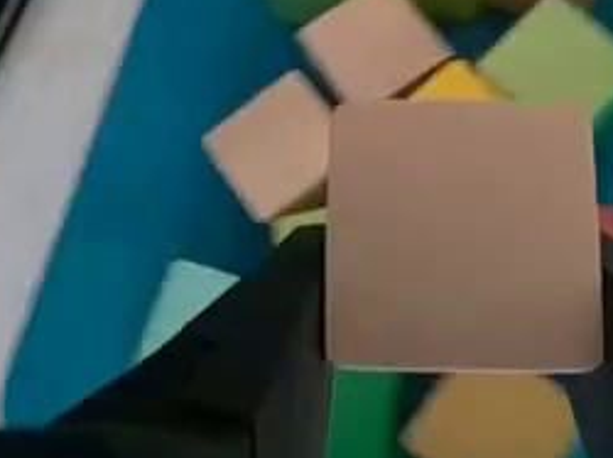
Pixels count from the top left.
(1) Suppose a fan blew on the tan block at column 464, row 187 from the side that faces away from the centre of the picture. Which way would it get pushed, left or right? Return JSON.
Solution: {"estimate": "left"}
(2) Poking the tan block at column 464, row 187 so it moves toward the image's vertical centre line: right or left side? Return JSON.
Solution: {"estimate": "right"}
